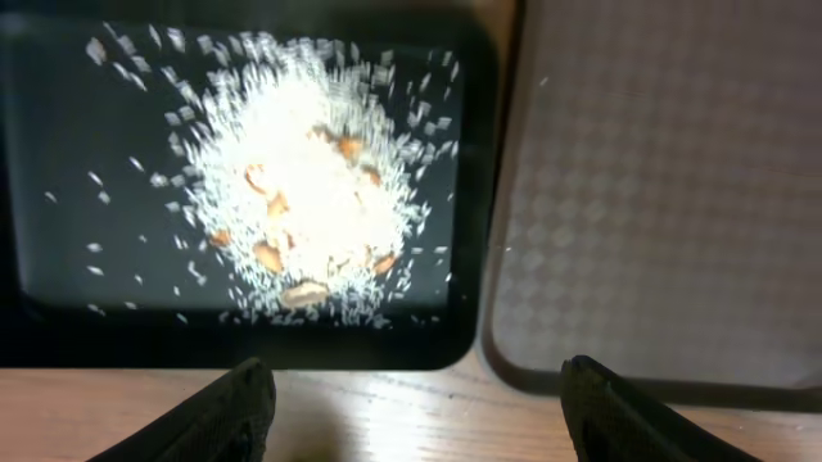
What distance is the black tray at pixel (55, 334) from the robot's fingertips? [centimeters]
Answer:
Measured at the fingertips, my distance to the black tray at pixel (55, 334) is 25.0 centimetres.
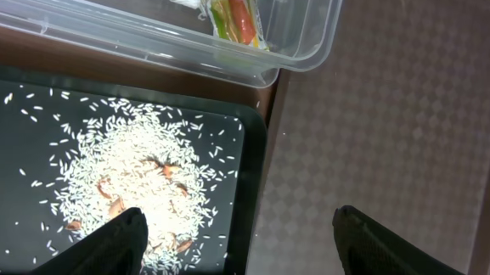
What distance is the black tray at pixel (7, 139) from the robot's fingertips? [centimeters]
Answer:
Measured at the fingertips, my distance to the black tray is 22.7 centimetres.
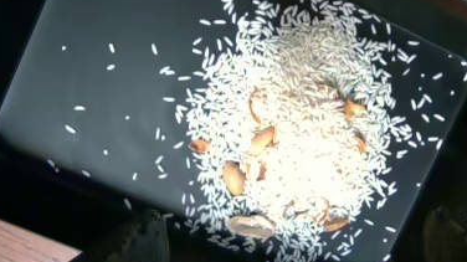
What distance is the black tray at pixel (65, 209) from the robot's fingertips? [centimeters]
Answer:
Measured at the fingertips, my distance to the black tray at pixel (65, 209) is 18.1 centimetres.
